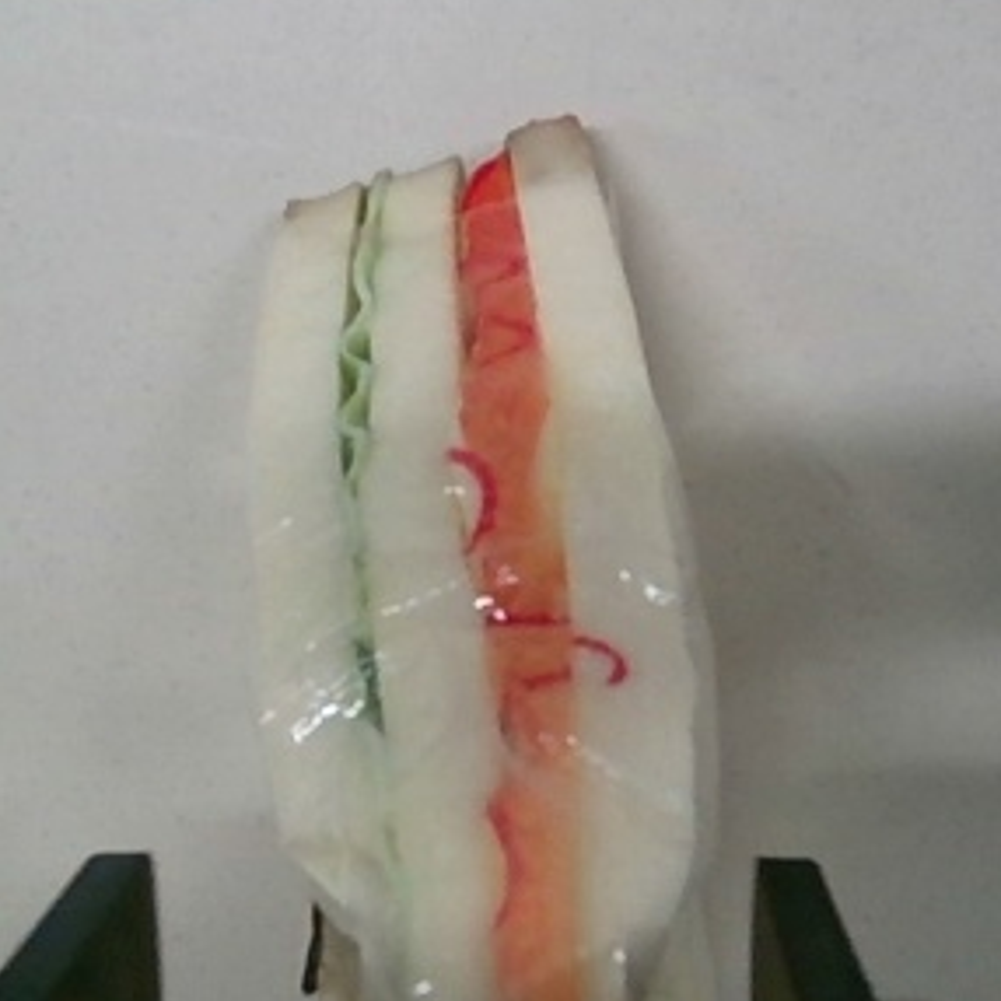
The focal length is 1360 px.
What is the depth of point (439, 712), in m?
0.142
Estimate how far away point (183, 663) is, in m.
0.217
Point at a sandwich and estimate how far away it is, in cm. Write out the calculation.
Location: (481, 733)
Endpoints: (262, 725), (712, 698)
Apparent size = sqrt((712 - 262)**2 + (725 - 698)**2) = 451 px
Actual size ~ 4.9 cm
Depth = focal length * actual size / apparent size = 1360 * 4.9 / 451 = 14.8 cm
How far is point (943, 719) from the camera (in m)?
0.208
